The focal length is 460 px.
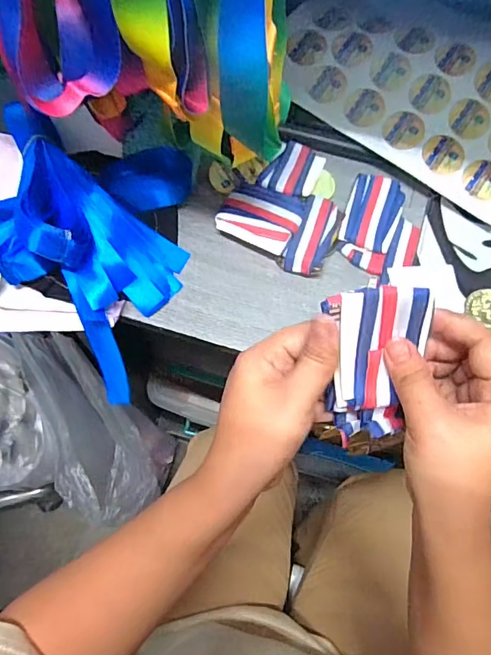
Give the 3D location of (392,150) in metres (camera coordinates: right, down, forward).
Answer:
(0.147, -0.170, 0.491)

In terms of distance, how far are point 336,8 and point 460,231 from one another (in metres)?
0.27

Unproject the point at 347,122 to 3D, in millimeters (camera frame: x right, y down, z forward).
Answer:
(103, -201, 502)

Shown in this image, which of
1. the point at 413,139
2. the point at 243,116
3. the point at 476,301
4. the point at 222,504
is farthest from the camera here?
the point at 413,139

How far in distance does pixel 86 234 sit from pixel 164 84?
14.5 centimetres

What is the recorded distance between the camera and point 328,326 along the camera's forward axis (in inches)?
10.00

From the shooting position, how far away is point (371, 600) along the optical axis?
0.47m

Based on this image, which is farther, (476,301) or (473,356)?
(476,301)

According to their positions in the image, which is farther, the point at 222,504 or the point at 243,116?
the point at 243,116

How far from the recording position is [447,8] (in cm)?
50.0

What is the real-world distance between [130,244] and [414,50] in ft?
1.16

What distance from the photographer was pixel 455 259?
1.521 ft

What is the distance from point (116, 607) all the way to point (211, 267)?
306mm

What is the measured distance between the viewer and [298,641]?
418 mm

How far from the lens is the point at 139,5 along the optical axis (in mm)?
284

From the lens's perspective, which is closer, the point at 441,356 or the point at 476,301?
the point at 441,356

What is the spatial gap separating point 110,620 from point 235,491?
116 millimetres

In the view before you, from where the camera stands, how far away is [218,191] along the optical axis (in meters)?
0.49

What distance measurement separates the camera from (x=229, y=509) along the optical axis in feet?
0.81

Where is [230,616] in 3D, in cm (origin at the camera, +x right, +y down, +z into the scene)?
(-1.6, 29.8, 42.9)

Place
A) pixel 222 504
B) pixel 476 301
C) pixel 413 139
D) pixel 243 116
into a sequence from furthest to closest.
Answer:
1. pixel 413 139
2. pixel 476 301
3. pixel 243 116
4. pixel 222 504

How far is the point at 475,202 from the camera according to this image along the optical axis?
1.559 feet

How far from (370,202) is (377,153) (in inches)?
2.30
